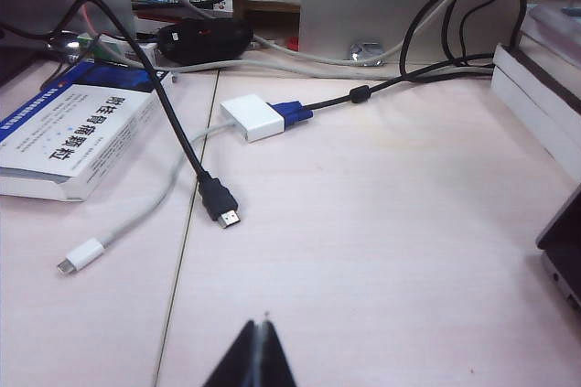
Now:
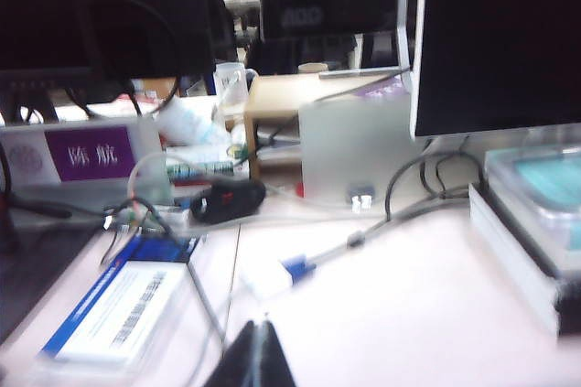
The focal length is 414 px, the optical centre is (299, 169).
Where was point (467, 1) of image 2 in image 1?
out of view
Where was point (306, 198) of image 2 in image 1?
[300, 52]
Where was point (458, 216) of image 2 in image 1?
[478, 86]
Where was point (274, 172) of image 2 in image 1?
[263, 25]
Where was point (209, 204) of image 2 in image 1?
[181, 40]
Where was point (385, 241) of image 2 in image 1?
[394, 101]
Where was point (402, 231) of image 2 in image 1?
[413, 94]
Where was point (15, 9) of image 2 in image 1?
out of view
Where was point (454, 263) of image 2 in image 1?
[474, 126]
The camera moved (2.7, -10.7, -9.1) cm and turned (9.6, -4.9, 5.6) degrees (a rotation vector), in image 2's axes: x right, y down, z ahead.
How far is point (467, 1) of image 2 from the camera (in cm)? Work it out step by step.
Same point in image 1: out of view, so can't triangulate
Estimated depth ~ 35.5 cm
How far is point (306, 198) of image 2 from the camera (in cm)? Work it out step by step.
Same point in image 1: (300, 52)
Lens distortion: small
Corrected for the turn = (300, 52) rotated by (-9.6, 4.9, -5.6) degrees = (327, 123)
Parallax in y = 123 - 198 = -75 px
Pixels from centre = 123 - 169 = -46 px
Depth = (focal length * move down - pixels from centre * move ahead) / parallax = (414 * (-10.7) - (-46) * (-9.1)) / (-75) = (-4429.8 - 418.6) / (-75) = -4848.4 / (-75) = 64.6 cm
